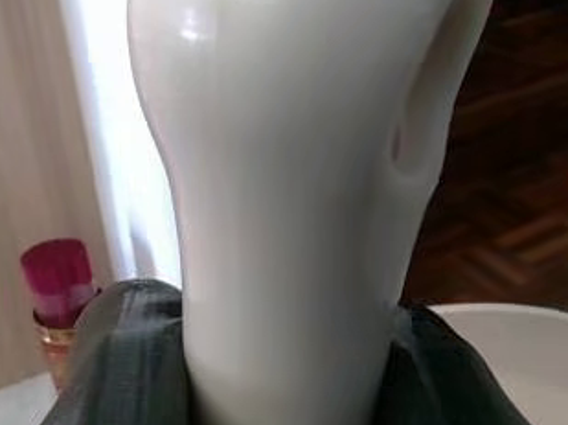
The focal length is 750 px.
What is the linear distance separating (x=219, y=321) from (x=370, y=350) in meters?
0.01

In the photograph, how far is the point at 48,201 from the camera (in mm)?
1070

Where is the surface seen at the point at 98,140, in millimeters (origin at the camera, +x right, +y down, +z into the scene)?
(-253, -98, 1010)

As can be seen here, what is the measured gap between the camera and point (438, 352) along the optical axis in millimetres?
73

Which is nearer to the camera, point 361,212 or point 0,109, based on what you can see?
point 361,212

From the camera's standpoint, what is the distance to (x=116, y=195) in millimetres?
1015

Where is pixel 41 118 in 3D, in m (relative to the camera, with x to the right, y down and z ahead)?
(-0.332, -0.129, 1.007)

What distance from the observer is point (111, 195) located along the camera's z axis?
1.04 m

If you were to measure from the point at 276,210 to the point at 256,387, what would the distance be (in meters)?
0.02

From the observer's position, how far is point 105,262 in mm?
1169

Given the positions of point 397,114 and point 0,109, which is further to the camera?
point 0,109

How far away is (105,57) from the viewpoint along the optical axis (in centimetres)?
86.7

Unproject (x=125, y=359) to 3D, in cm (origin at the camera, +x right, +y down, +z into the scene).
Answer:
(-1.4, 1.3, 6.4)

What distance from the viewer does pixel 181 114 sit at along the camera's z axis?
0.06m

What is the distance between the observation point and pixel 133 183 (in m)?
0.93

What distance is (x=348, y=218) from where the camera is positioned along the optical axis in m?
0.06

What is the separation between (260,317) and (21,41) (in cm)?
97.4

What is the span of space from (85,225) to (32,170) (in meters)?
0.13

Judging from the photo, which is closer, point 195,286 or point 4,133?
point 195,286

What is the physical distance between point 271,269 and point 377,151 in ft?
0.04
